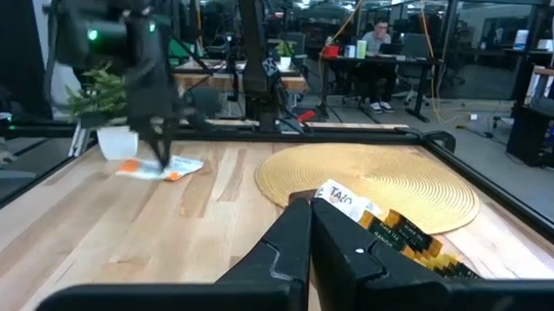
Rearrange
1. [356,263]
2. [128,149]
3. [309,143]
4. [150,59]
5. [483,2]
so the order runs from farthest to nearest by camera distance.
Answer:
[483,2], [309,143], [128,149], [150,59], [356,263]

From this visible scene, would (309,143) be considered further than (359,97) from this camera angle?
No

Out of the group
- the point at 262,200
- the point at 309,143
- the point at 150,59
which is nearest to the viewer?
the point at 150,59

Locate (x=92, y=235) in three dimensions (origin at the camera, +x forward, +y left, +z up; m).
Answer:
(0.385, 0.213, -0.093)

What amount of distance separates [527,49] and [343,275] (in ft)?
14.872

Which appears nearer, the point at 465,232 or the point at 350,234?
the point at 350,234

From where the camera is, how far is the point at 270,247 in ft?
0.233

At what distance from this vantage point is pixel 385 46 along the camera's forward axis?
12.261 feet

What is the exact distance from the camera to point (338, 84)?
3.991 meters

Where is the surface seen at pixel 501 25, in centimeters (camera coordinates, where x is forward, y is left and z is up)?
(384.0, -264.5, 153.8)

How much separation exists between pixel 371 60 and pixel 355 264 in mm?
3788

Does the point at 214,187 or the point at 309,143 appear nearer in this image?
the point at 214,187

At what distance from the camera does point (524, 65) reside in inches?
137.52

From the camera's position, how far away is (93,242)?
0.373m

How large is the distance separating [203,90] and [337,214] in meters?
0.410

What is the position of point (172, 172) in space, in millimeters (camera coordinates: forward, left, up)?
(556, 173, -28)

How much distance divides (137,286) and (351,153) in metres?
0.660

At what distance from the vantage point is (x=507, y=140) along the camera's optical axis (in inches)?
137.49

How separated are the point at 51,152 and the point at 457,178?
733 mm

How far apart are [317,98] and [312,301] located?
3829mm

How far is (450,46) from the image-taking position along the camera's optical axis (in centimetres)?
403.3

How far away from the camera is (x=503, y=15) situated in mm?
3818

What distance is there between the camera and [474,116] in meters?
4.039
